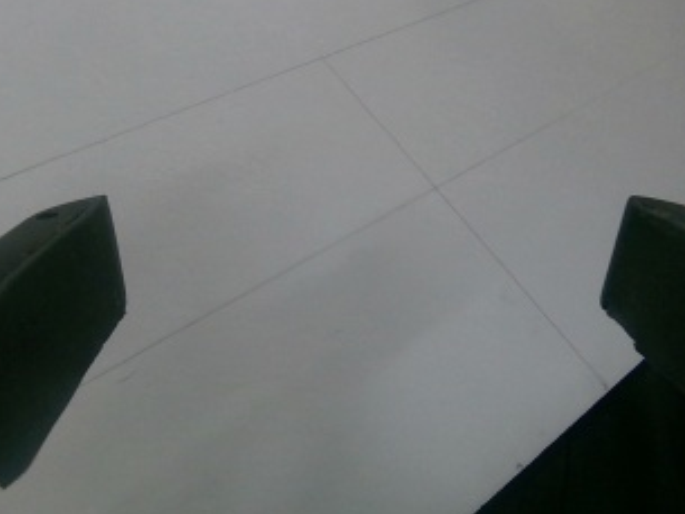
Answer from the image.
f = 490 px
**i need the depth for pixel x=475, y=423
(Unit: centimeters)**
17.3 cm

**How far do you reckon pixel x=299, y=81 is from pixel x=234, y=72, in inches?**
1.2 in

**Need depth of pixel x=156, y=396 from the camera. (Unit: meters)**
0.159 m

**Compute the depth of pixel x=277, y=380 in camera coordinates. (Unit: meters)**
0.169 m

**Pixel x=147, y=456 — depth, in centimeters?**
15.0 cm

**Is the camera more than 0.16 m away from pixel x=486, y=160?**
yes

